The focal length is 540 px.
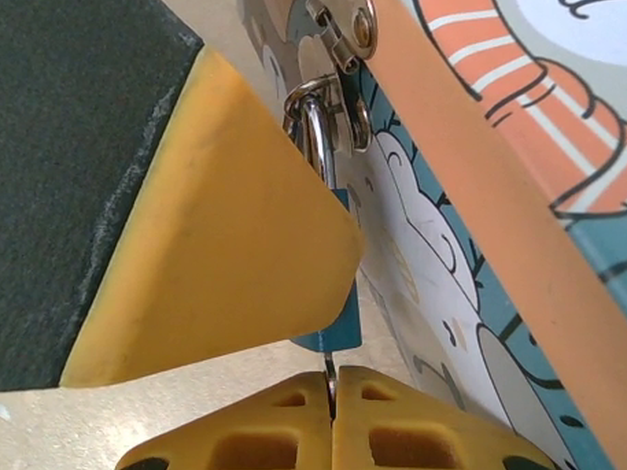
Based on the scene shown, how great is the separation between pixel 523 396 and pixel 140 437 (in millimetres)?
129

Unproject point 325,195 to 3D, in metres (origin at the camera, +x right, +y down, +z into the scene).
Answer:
(0.002, -0.005, 0.068)

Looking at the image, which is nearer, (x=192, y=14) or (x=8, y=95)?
(x=8, y=95)

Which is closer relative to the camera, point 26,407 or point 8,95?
point 8,95

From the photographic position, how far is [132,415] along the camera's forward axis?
169 mm

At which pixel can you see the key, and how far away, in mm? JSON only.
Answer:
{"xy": [331, 381], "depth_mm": 88}

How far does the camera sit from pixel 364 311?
0.158 m

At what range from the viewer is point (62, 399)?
0.179 m

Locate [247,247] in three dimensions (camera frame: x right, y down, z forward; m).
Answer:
(-0.007, 0.001, 0.060)

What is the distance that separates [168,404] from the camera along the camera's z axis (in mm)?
167

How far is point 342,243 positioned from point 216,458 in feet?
0.105

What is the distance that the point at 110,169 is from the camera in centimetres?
5.1

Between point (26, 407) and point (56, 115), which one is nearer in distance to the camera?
point (56, 115)

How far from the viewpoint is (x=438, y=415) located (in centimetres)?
7.5

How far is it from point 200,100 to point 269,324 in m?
0.029

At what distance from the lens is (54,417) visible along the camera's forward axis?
0.177 meters

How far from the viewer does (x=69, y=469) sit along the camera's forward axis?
169 mm

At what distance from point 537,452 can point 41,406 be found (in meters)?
0.164
